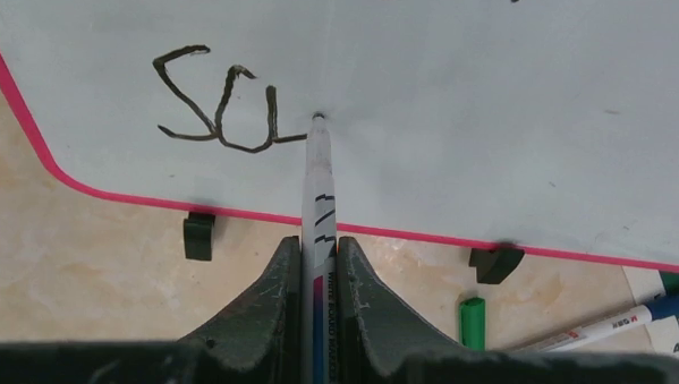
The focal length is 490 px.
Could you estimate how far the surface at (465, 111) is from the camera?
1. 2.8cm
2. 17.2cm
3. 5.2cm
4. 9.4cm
2. 17.2cm
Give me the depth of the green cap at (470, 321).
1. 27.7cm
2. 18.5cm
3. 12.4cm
1. 27.7cm
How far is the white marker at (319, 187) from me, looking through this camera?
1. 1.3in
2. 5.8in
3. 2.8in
2. 5.8in
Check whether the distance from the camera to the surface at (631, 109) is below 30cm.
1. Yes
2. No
1. Yes
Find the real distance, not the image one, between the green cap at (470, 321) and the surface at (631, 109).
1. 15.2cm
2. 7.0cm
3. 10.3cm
1. 15.2cm
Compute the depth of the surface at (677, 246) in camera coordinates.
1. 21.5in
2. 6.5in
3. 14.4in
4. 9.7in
4. 9.7in
